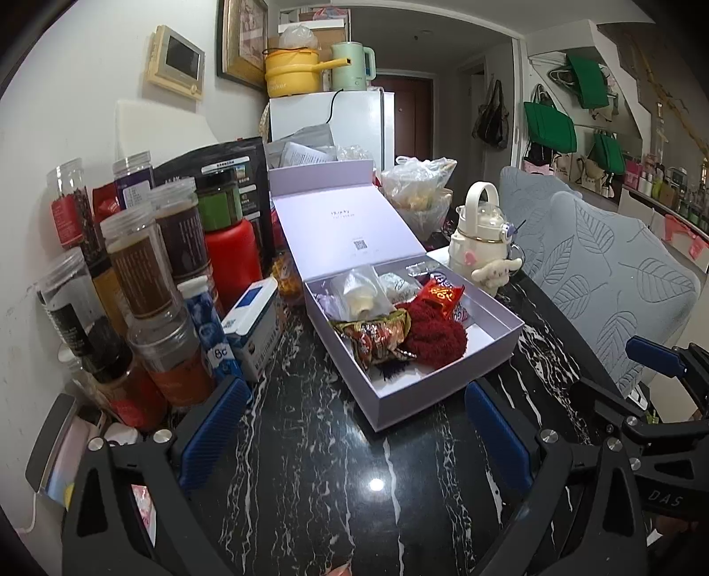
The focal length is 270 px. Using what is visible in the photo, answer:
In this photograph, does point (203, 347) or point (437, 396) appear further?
point (437, 396)

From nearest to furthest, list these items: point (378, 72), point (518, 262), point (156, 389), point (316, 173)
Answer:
point (156, 389)
point (518, 262)
point (316, 173)
point (378, 72)

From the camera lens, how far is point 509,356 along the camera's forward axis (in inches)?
12.82

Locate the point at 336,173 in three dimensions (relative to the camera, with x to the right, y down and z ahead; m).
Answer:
(-0.035, -0.260, 0.517)

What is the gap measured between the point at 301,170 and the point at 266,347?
0.349 metres

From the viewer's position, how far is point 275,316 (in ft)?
1.185

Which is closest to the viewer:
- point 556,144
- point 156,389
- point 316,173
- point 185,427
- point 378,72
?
point 185,427

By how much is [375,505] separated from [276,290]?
285mm

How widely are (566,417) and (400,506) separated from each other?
22.9 centimetres

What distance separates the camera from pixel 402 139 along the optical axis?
3.374 m

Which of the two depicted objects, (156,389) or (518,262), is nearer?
(156,389)

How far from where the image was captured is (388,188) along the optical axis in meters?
0.558

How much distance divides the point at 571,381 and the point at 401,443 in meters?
0.260

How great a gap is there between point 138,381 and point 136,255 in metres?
0.136

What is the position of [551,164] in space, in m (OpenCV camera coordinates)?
(1.464, -0.999, 1.417)

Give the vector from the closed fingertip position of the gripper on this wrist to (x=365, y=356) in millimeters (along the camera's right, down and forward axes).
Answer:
(14, 26, 159)

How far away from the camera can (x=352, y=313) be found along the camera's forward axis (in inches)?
13.39

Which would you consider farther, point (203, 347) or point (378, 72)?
point (378, 72)

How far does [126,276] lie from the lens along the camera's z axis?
0.187 metres

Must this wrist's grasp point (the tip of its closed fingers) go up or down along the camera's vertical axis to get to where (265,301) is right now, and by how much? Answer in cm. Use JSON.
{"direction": "up", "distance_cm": 3.3}

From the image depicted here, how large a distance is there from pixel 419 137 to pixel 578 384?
411.0 cm

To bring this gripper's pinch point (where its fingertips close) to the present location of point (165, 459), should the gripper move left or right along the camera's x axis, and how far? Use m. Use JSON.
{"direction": "left", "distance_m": 0.053}

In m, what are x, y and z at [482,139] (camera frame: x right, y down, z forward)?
(1.099, -1.359, 1.821)

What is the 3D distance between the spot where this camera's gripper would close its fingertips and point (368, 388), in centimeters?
12.5

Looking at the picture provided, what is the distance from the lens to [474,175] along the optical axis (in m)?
2.475

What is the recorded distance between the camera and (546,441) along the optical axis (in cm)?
6.0

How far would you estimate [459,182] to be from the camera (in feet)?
9.515
